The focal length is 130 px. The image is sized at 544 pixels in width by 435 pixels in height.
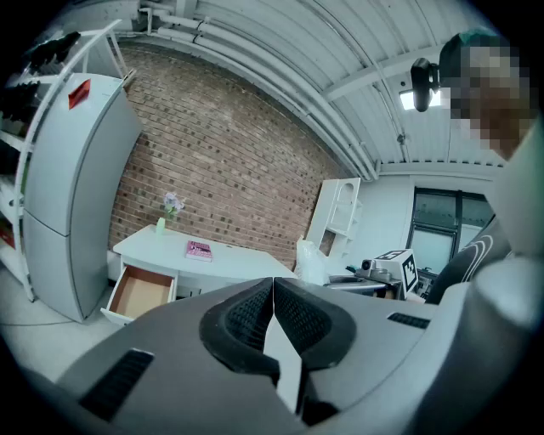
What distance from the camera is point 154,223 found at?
938mm

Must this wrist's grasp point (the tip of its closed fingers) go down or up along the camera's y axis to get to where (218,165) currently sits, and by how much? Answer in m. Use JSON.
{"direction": "up", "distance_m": 0.573}

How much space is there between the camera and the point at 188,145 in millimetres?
1003

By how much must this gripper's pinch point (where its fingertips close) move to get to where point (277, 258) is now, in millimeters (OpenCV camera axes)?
(53, 535, 1627)

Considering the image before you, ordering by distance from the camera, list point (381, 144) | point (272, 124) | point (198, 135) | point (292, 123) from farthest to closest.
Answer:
point (381, 144) > point (292, 123) > point (272, 124) > point (198, 135)

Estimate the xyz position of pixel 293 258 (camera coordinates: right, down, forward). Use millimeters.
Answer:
(313, 645, 1895)

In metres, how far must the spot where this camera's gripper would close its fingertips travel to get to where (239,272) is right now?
0.815

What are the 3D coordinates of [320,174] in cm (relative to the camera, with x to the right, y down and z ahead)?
(78.0, -69.1, 197.2)

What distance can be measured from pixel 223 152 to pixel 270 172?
23.20 inches

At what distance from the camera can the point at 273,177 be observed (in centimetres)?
153.1

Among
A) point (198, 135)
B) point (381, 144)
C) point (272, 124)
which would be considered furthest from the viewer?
point (381, 144)

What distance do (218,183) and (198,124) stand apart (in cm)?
65.4

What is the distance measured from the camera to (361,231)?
2.309m

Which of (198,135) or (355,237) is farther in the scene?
(355,237)

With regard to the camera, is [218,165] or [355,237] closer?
[218,165]

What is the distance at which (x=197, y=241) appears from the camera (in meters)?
1.066

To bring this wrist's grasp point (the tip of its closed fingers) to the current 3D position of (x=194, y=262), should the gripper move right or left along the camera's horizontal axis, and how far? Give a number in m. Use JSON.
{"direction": "left", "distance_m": 0.489}

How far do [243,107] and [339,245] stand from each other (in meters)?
2.569

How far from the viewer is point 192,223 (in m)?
1.131

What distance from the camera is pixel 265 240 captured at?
159.4 cm

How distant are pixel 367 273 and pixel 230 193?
1305mm

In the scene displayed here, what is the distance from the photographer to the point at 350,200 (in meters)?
1.480

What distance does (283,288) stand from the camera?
9.4 centimetres

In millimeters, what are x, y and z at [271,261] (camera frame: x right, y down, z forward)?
(-17, 474, 1317)

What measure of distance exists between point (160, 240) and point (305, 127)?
2.239 metres

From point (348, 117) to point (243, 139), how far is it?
1783 millimetres

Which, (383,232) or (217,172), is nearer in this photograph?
(217,172)
